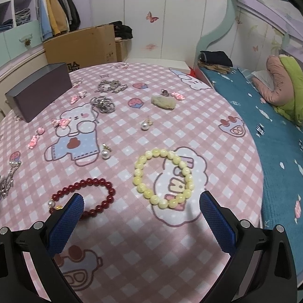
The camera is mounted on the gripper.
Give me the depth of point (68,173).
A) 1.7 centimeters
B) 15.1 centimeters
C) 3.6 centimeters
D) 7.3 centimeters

B) 15.1 centimeters

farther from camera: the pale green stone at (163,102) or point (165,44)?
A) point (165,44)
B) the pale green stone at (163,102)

A) point (165,44)

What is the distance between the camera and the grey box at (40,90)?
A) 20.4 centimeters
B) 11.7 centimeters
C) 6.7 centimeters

A) 20.4 centimeters

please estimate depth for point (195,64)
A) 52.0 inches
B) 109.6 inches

A) 52.0 inches

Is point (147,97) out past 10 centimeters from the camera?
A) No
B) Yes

B) Yes

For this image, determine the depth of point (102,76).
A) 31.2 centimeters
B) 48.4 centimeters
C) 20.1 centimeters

A) 31.2 centimeters

